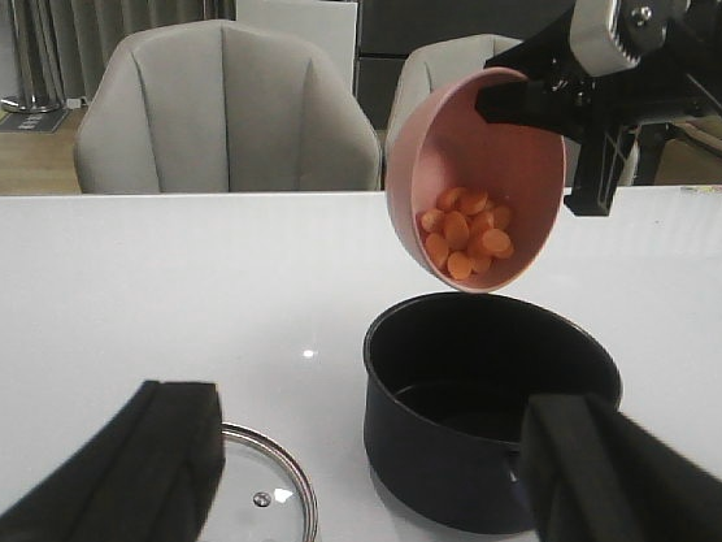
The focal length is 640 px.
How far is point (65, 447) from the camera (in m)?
0.450
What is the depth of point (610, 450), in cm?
9.2
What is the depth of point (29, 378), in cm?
51.0
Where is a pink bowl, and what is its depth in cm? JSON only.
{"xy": [447, 148], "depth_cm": 41.8}
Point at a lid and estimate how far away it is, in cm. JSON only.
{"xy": [257, 538], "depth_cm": 39.7}
